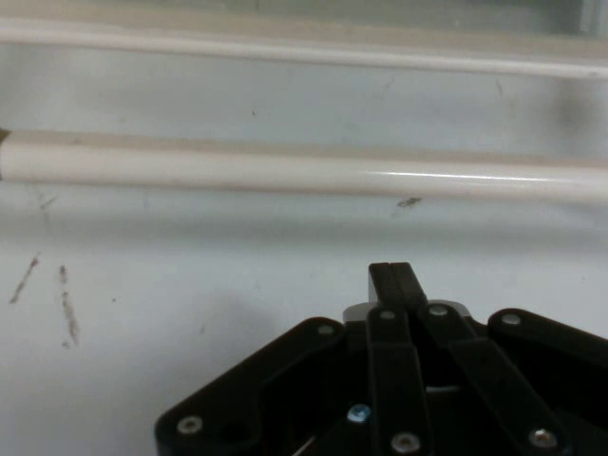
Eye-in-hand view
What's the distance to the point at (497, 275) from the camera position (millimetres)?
around 343 millimetres

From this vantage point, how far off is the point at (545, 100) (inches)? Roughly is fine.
around 16 inches

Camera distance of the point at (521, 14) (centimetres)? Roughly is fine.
around 45 centimetres

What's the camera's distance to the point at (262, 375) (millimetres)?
around 123 millimetres

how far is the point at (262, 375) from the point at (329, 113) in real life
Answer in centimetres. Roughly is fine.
around 28 centimetres

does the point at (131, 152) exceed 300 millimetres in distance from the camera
no

